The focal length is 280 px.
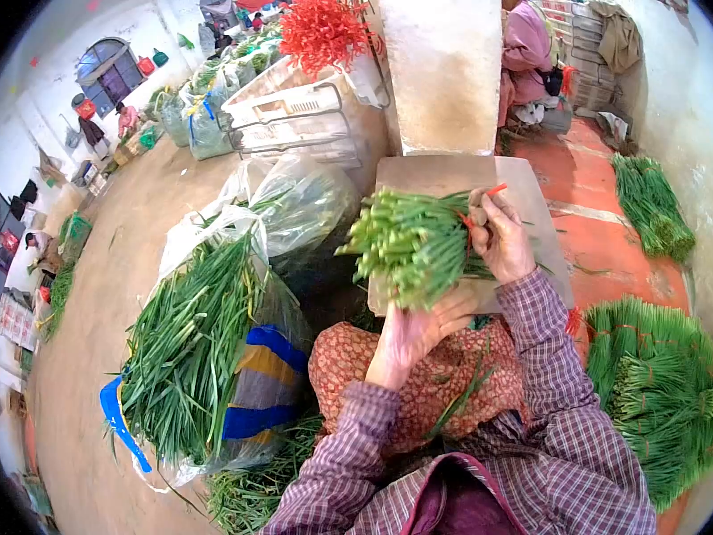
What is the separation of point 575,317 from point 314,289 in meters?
0.891

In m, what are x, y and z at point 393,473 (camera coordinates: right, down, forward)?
(0.058, 0.351, 0.368)

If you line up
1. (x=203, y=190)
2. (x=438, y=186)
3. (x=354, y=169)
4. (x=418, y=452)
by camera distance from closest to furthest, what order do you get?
(x=418, y=452)
(x=438, y=186)
(x=354, y=169)
(x=203, y=190)

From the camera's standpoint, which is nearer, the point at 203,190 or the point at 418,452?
the point at 418,452

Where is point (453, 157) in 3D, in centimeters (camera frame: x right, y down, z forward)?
(25.5, -29.4, 65.7)

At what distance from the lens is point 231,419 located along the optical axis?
1.175 ft

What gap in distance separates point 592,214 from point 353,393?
1.310 m

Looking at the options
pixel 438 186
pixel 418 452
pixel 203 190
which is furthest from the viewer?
pixel 203 190

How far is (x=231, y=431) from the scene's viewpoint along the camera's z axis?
35.5 cm

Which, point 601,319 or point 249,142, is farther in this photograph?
point 249,142

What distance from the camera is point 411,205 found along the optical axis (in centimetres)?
25.8

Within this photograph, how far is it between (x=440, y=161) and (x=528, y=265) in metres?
0.482

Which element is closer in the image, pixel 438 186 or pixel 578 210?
pixel 438 186

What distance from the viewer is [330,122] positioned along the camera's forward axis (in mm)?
733

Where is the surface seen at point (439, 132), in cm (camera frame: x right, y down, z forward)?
(22.0, -36.7, 65.3)

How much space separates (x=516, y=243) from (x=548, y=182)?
1.125 m

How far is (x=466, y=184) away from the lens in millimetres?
615

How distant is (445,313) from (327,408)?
0.874 feet

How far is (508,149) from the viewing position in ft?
3.797

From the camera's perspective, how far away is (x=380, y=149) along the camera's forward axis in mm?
1049

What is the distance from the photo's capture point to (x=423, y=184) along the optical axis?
0.639 meters

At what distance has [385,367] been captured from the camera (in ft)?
1.187

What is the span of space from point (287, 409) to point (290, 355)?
140 millimetres
